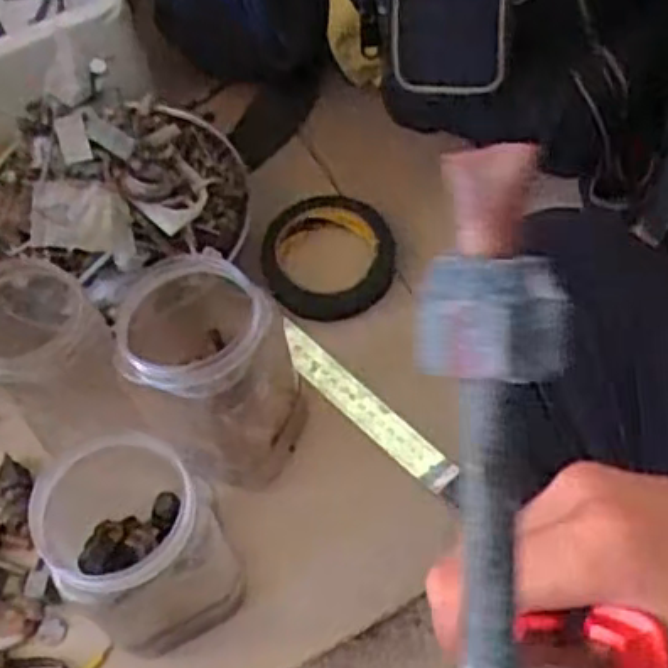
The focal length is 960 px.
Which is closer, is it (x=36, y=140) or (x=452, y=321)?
(x=452, y=321)

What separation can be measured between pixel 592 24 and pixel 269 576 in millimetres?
489

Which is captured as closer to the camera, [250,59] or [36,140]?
[36,140]

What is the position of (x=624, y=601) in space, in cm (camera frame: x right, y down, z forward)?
(7.3, 6.7, 23.6)

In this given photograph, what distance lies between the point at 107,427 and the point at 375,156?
1.122 feet

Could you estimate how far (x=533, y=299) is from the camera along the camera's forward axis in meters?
0.14

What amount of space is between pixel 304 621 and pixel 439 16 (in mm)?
460

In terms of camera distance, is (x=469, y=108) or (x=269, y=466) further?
(x=469, y=108)

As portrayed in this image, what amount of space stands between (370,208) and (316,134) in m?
0.10

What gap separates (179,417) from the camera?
64.4cm

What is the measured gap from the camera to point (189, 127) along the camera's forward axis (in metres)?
0.78

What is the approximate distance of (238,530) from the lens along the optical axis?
67.3 cm

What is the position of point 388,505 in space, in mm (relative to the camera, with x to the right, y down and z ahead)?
(40, 125, 693)

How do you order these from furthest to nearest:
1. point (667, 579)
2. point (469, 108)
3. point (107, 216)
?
point (469, 108), point (107, 216), point (667, 579)

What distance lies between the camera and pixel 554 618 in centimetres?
24.0

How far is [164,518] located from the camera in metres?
0.66

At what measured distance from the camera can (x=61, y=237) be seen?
65.2 centimetres

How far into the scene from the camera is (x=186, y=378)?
58.4 cm

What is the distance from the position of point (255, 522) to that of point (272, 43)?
1.355 ft

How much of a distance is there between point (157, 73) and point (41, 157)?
0.20 metres

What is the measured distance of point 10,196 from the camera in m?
0.70

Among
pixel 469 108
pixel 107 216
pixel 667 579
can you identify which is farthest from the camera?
pixel 469 108

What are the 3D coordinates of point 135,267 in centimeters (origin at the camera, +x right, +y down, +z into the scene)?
(-14.3, -4.8, 70.1)
